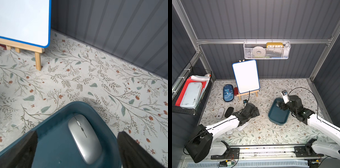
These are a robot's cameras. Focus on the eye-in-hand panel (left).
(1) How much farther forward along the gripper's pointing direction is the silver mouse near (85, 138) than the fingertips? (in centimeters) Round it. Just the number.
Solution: 9
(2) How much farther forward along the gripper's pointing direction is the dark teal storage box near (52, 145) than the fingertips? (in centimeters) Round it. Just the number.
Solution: 8
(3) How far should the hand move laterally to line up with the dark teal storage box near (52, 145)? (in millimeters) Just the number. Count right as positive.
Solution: -66
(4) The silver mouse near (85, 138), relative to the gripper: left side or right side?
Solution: right
